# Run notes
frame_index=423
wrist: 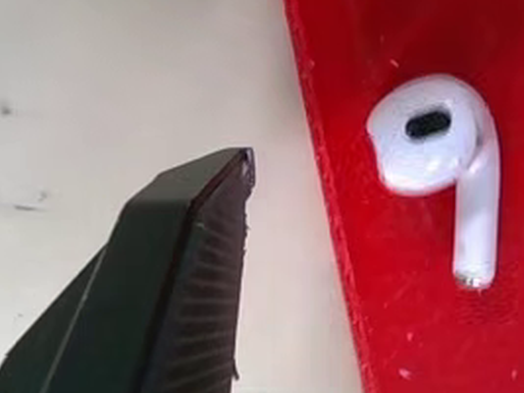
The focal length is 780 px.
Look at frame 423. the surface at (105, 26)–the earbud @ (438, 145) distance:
6 cm
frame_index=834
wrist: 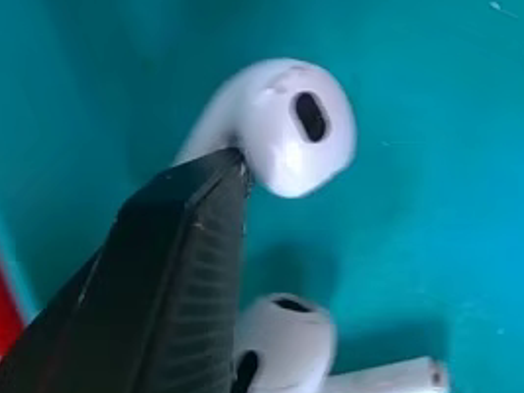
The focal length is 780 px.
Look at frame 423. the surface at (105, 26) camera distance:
14 cm
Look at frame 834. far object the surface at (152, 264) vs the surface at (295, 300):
the surface at (295, 300)
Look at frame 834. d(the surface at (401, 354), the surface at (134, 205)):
7 cm
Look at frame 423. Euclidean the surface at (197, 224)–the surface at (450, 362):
8 cm
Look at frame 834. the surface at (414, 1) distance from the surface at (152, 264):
8 cm
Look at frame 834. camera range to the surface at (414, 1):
13 cm
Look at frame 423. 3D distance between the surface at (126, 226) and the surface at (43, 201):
7 cm
